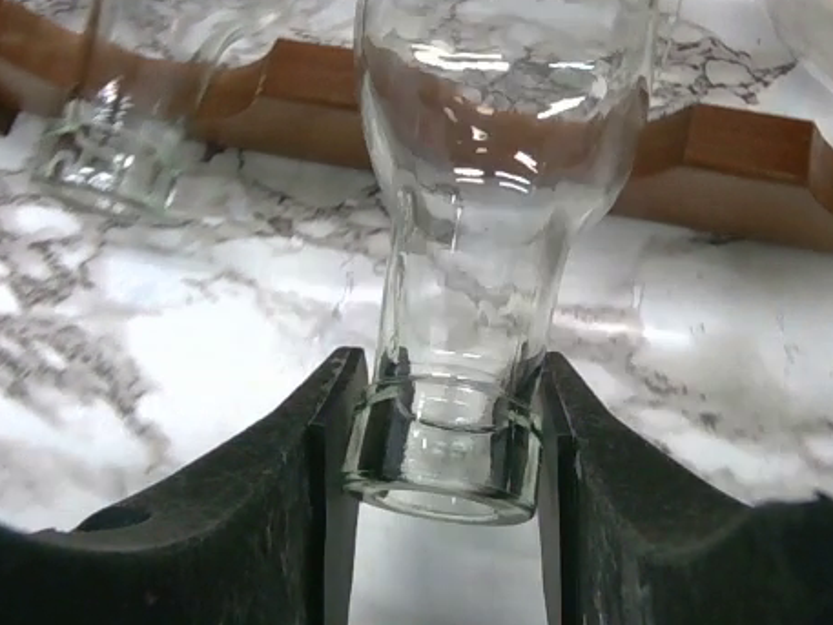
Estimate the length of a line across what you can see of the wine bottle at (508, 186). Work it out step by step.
Physical size ≈ 4.4 cm
Edge pixels: (375, 175), (617, 196)
Size in the image = sqrt((617 - 375)^2 + (196 - 175)^2) = 243 px
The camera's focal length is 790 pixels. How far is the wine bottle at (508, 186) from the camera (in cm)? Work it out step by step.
Depth = focal length * physical size / size in the image = 790 * 4.4 / 243 = 14.3 cm
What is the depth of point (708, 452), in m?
0.185
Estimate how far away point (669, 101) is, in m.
0.216
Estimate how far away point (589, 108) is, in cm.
13.7
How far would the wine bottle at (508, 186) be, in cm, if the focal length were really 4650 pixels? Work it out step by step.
Depth = focal length * physical size / size in the image = 4650 * 4.4 / 243 = 84.2 cm
